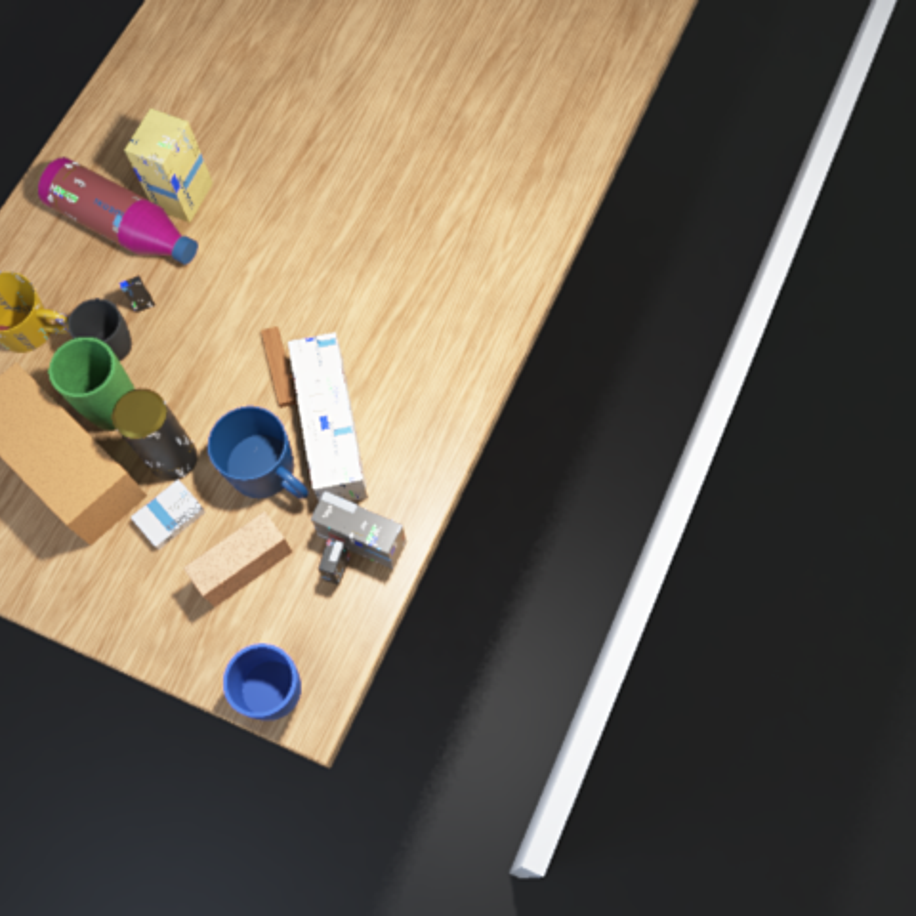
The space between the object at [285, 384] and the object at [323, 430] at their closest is 0.007m.
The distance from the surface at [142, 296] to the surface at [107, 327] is 0.055m.
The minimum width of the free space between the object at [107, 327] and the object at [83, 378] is 0.014m.
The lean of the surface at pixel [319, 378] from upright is 90 deg.
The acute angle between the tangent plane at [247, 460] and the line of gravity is 90 deg.
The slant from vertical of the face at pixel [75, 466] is 90 deg.
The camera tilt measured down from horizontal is 70 deg.
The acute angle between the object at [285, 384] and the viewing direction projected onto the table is 11 deg.
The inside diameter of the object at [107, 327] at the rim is 0.052m.
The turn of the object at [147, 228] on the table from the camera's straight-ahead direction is 55 deg.
